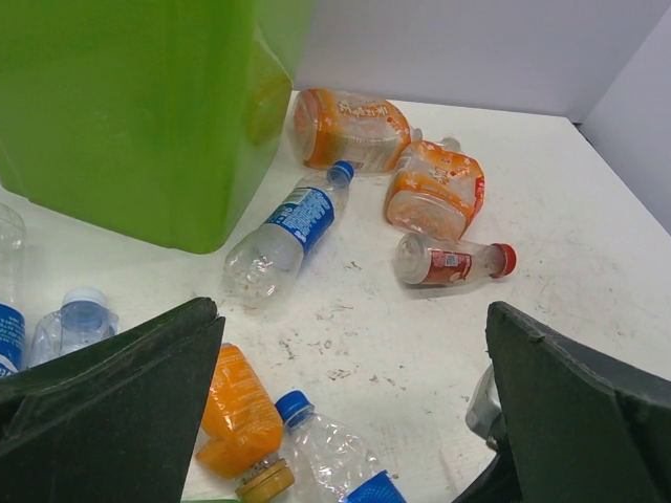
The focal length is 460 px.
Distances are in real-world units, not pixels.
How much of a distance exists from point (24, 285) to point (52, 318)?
81 mm

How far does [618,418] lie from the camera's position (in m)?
0.067

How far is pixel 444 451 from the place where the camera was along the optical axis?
399 mm

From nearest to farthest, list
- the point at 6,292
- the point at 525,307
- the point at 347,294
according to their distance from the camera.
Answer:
the point at 6,292
the point at 347,294
the point at 525,307

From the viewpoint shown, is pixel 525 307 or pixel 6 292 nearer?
pixel 6 292

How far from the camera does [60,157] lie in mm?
407

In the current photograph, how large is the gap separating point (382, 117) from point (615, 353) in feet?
1.375

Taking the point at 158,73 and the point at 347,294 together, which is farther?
the point at 347,294

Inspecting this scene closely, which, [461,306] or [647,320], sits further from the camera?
[647,320]

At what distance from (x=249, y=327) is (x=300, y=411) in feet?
0.347

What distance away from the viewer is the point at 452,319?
19.61 inches

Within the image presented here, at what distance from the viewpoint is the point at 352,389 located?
1.372 feet

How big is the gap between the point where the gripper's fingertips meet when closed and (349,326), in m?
0.318

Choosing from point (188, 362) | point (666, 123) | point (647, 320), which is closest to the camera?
point (188, 362)

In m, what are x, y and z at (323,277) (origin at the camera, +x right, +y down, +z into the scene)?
(-0.012, 0.028, 0.495)

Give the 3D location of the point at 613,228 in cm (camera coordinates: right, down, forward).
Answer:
(44.5, -3.6, 69.2)

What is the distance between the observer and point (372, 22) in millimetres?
670

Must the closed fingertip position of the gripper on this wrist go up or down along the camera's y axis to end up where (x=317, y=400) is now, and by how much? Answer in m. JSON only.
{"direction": "down", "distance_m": 0.114}

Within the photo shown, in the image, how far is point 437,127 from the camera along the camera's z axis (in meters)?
0.757

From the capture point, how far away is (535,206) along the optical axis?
0.678 m

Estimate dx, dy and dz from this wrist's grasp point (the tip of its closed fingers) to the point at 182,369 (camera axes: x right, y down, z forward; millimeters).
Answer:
(-45, 12, -28)

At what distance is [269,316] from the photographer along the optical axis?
44.8cm

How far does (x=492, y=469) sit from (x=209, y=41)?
332mm

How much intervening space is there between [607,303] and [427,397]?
320 mm

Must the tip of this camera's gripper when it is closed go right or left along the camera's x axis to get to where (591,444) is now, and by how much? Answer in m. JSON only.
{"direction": "right", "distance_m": 0.039}

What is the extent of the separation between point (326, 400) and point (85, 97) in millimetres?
311

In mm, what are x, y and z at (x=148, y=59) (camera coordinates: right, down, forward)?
(-125, -129, 313)
